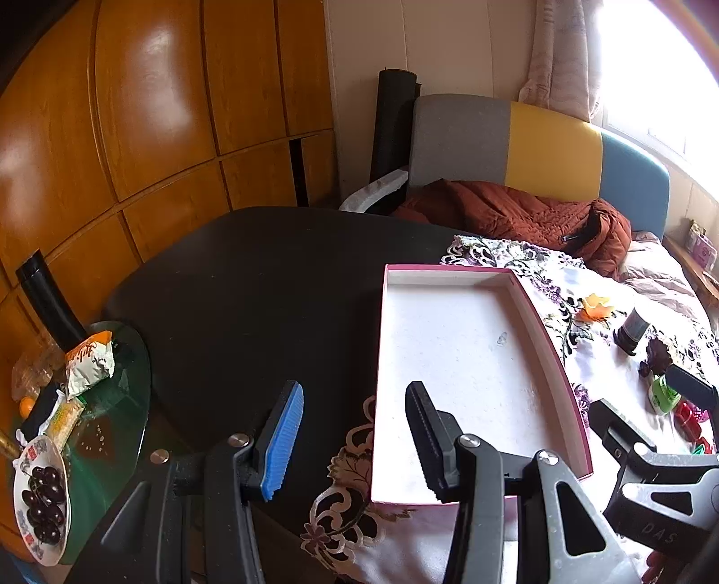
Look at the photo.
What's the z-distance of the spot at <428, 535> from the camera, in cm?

15.1 centimeters

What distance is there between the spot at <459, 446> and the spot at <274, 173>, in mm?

1181 millimeters

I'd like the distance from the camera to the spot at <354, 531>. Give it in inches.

6.4 inches

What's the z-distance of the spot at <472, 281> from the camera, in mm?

366 millimeters

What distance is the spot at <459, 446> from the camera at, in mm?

72 millimeters

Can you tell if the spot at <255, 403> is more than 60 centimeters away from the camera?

no

